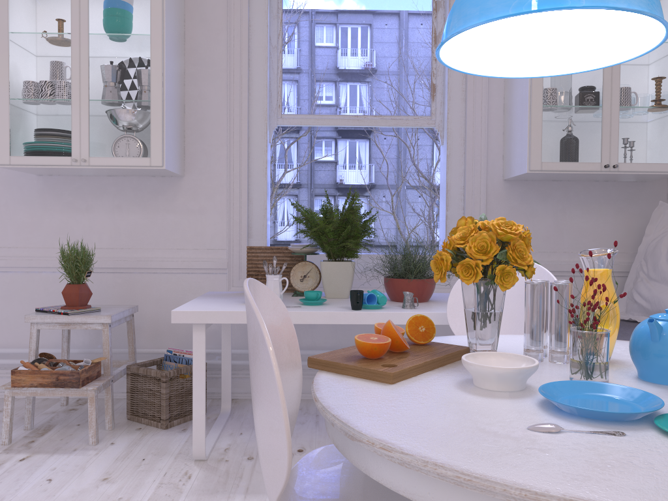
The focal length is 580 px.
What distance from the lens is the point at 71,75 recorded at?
111 inches

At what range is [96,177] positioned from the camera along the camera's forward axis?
3234 millimetres

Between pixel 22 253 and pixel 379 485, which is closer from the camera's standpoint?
pixel 379 485

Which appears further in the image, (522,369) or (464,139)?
(464,139)

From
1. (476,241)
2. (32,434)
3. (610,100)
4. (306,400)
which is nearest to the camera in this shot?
(476,241)

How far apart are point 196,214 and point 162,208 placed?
0.63 ft

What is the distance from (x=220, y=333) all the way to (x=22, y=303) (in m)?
1.12

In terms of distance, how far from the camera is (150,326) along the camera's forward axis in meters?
3.26

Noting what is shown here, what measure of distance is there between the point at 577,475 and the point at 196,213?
2.80 m

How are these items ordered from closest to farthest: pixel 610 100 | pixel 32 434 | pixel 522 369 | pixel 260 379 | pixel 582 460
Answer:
pixel 582 460
pixel 260 379
pixel 522 369
pixel 32 434
pixel 610 100

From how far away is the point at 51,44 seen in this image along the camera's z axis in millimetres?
2817

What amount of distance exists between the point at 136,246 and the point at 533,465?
113 inches

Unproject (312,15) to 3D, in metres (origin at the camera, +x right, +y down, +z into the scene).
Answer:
(-0.13, -1.37, 3.37)

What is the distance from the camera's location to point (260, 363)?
0.89 m

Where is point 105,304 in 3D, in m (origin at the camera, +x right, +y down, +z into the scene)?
(-1.21, 0.29, 3.06)

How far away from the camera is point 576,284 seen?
3300mm

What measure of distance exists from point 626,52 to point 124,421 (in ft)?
8.52

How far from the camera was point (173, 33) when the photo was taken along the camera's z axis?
2.98 metres

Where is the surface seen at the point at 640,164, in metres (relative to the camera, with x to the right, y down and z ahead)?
(1.53, -0.43, 2.89)

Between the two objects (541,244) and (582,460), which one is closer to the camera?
(582,460)

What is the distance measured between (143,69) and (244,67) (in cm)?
60

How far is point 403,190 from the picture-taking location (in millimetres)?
6609

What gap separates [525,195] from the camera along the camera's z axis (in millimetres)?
3280
